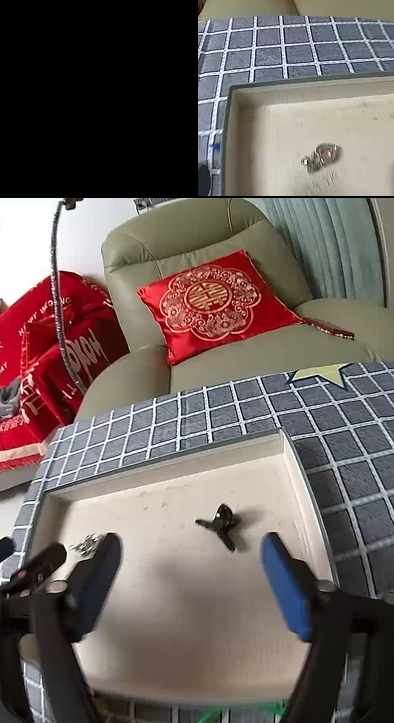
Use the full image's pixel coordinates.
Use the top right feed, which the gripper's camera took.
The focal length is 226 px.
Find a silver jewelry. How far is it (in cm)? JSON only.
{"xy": [321, 157], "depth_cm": 18.9}
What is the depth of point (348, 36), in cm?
31.7
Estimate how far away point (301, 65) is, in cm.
27.1
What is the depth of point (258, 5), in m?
0.471
